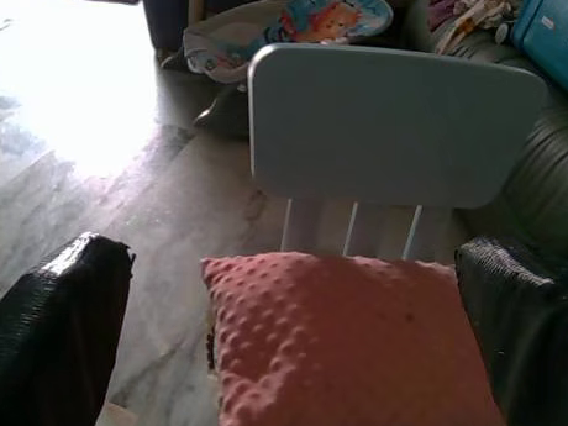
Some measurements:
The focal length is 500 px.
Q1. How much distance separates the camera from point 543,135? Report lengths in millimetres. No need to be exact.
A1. 1056mm

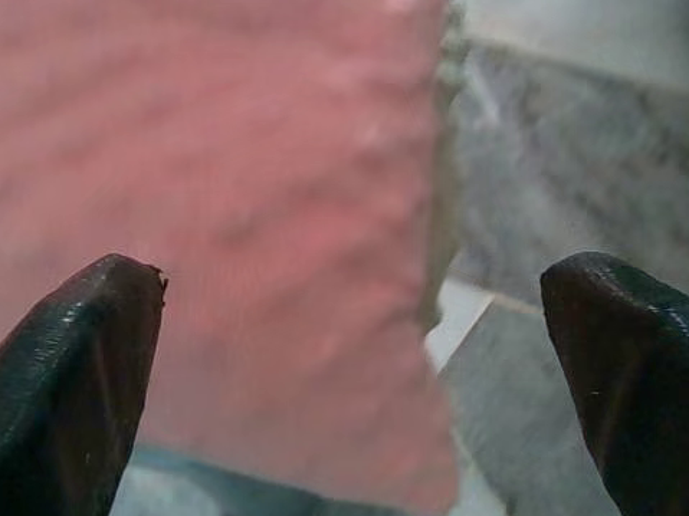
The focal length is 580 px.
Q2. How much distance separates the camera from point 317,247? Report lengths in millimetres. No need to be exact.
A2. 145mm

